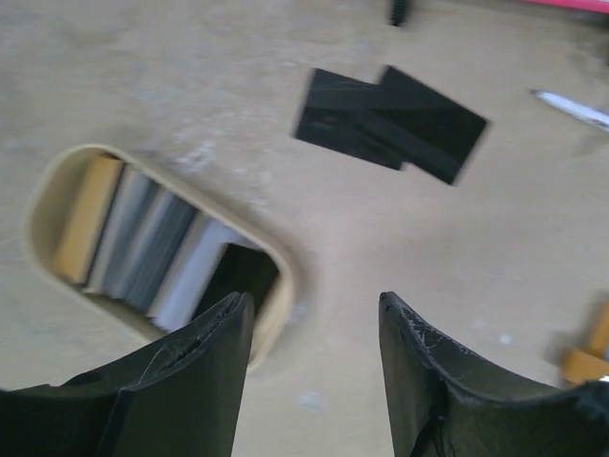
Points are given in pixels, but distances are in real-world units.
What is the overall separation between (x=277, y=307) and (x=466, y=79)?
210mm

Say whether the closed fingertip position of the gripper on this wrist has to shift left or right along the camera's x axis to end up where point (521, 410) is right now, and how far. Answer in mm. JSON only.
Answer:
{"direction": "right", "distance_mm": 18}

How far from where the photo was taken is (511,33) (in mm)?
274

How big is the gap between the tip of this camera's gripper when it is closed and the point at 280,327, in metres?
0.13

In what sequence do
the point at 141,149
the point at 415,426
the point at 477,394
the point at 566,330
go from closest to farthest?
the point at 477,394
the point at 415,426
the point at 566,330
the point at 141,149

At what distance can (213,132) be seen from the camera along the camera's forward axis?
312mm

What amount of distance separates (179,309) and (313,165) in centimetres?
13.8

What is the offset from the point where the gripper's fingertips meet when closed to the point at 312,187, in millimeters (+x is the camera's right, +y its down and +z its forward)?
(2, -57, 153)

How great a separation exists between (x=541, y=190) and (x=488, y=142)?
51mm

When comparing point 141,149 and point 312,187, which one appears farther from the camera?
point 141,149

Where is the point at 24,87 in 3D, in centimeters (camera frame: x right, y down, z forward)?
(-21.8, -11.1, 33.6)

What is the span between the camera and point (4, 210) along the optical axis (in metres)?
0.34

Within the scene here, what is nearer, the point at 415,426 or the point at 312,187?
the point at 415,426

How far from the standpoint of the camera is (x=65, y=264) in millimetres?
296

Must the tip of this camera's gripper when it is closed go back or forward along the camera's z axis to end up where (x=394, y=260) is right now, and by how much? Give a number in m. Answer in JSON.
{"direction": "forward", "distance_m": 0.145}

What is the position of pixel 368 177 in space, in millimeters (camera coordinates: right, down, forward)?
(47, -37, 294)

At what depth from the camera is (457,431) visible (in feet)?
0.18

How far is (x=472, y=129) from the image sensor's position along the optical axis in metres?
0.28

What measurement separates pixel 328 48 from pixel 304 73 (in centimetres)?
2.5

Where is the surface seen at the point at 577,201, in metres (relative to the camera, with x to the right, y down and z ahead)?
(0.191, -0.019, 0.271)

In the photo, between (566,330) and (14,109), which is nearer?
(566,330)

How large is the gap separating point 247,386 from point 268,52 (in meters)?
0.25

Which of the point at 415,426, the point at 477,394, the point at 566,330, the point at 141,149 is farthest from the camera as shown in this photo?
the point at 141,149

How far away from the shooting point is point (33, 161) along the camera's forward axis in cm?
33.7

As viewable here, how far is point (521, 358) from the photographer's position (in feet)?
0.92

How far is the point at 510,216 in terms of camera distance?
0.914 ft

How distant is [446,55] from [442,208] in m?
0.11
